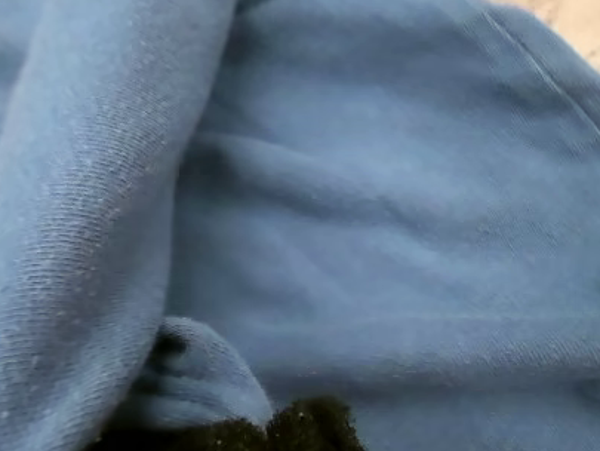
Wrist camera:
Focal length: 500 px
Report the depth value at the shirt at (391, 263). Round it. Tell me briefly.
Approximately 13 cm.

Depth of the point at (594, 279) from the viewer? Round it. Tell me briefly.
Roughly 13 cm.

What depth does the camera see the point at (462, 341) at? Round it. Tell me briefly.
Maybe 12 cm.

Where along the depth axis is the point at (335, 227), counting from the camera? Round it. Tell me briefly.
14 cm or so.

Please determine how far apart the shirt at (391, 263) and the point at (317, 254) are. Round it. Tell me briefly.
roughly 2 cm

